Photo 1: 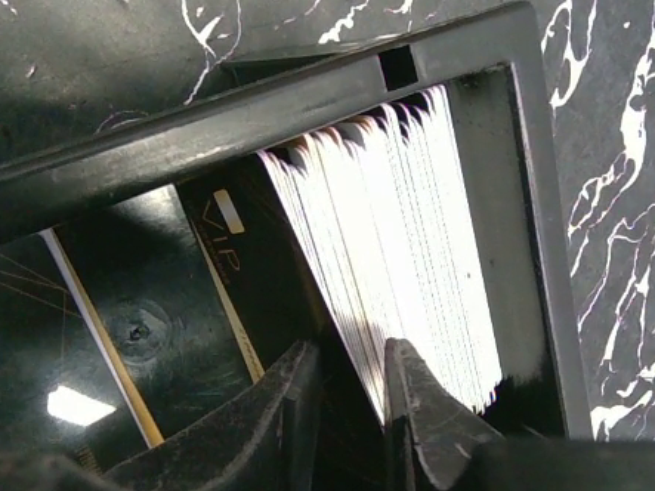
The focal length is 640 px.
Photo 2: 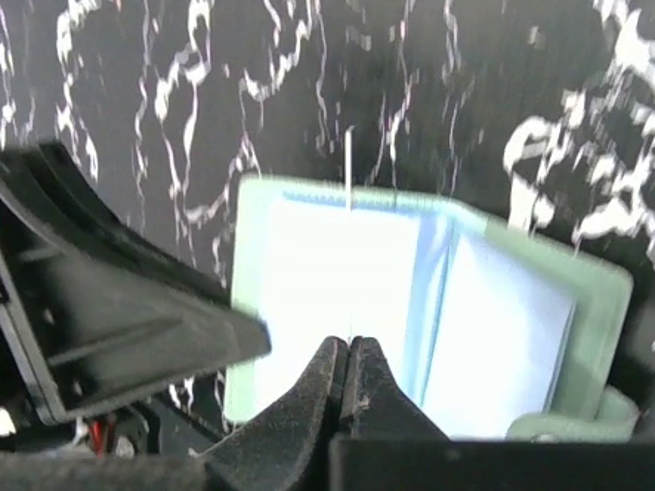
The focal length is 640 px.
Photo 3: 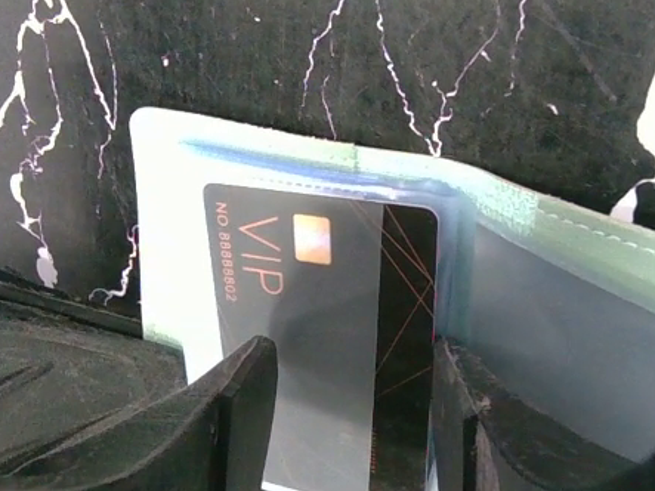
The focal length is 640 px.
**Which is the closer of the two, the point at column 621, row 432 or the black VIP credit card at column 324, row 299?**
the point at column 621, row 432

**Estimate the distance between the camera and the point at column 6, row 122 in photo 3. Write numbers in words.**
one hundred ninety-two millimetres

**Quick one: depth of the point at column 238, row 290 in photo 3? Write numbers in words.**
one hundred fifty-six millimetres

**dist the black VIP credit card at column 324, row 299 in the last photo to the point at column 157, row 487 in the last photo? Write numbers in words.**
seventy-nine millimetres

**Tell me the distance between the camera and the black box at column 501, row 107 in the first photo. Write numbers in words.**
one hundred forty millimetres

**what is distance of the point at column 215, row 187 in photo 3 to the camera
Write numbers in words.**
one hundred forty-seven millimetres

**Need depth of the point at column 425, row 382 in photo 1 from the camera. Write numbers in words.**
one hundred ten millimetres

